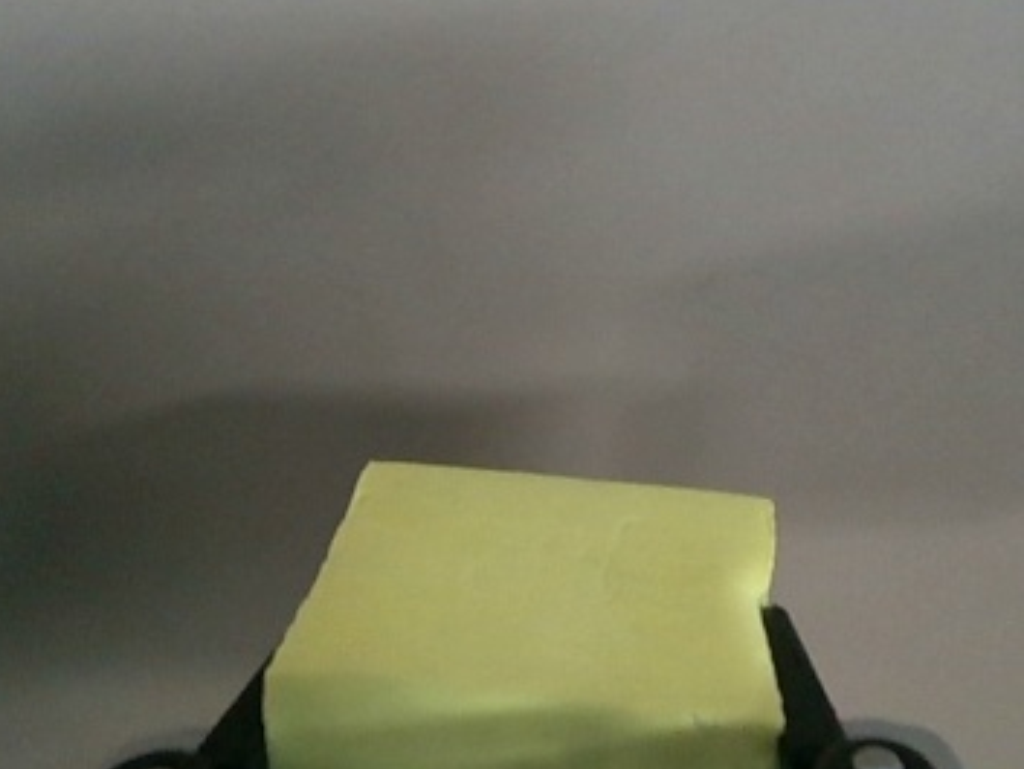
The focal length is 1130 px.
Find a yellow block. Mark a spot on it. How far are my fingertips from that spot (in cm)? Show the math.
Where the fingertips would meet: at (545, 651), depth ≈ 16.4 cm
Yellow block: at (526, 700), depth ≈ 12.1 cm
Ahead = object depth - fingertip depth = 12.1 - 16.4 = -4.3 cm
Right of the fingertips ≈ 0.1 cm
Down from the fingertips ≈ -1.0 cm
Straight-line distance = sqrt(ahead^2 + right^2 + down^2) = sqrt((-4.3)^2 + 0.1^2 + (-1.0)^2) = 4.4 cm
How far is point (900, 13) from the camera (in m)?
0.243
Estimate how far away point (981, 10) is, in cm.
24.4
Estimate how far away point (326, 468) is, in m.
0.266
